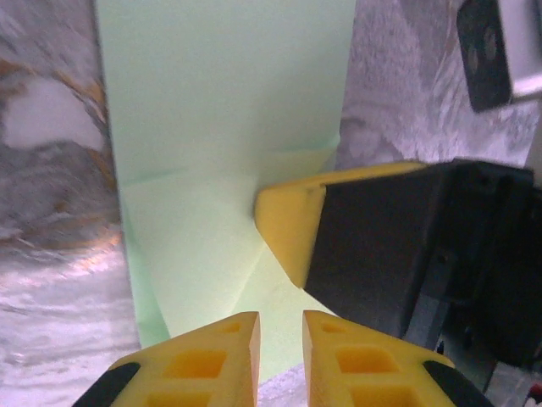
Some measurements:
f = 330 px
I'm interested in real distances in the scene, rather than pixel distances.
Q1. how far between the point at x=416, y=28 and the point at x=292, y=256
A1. 13.2 cm.

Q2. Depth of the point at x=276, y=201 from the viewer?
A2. 12.0 cm.

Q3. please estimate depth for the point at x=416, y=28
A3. 16.3 cm.

